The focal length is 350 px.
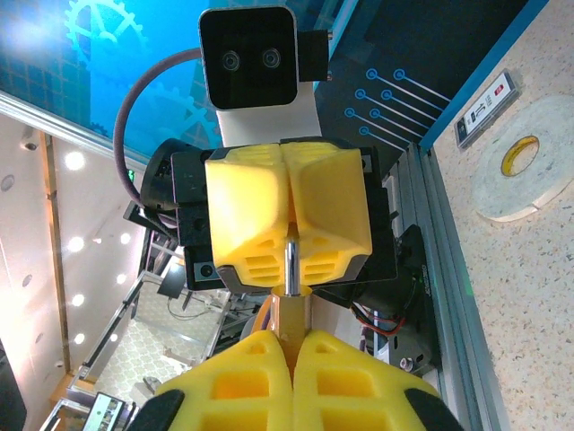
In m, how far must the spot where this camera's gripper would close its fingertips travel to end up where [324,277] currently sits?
0.03

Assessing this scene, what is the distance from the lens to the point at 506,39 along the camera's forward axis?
0.48 meters

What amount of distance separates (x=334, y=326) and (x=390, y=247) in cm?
47.9

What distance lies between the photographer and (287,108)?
0.559 feet

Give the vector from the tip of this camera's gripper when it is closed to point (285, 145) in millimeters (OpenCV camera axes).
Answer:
(-2, -61, 35)

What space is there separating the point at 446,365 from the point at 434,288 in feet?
0.29

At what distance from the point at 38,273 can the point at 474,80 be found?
12.386 feet

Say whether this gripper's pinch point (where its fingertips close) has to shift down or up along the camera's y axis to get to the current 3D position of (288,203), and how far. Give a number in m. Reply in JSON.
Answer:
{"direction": "up", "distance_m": 0.038}

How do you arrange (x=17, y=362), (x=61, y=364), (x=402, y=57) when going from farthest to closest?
(x=61, y=364)
(x=17, y=362)
(x=402, y=57)

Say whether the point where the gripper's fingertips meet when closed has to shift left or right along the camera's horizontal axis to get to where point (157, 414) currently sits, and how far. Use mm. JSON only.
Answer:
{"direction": "left", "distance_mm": 23}

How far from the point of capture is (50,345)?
3.80 meters

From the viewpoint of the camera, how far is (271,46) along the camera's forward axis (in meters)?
0.15

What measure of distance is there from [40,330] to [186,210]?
4348mm

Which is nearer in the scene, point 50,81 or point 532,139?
point 532,139

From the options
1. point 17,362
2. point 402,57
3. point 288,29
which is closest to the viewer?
point 288,29

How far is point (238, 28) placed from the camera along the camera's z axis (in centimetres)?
14.9

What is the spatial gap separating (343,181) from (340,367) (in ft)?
0.16

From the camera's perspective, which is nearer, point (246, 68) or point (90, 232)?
point (246, 68)

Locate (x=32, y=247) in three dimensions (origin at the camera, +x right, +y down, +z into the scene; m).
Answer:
(-2.212, 0.244, 3.008)

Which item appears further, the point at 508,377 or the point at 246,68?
the point at 508,377

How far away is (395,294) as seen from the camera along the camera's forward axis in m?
0.38

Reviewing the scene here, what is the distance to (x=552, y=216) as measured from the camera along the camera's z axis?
0.901 ft

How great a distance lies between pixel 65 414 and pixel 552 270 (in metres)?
3.12

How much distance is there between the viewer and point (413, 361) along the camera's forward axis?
1.150 ft

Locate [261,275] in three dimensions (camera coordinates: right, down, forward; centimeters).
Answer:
(-0.9, 1.8, 11.5)

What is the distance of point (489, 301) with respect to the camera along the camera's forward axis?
301 millimetres

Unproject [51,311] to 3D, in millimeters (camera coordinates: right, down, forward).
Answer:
(-2448, 951, 3594)
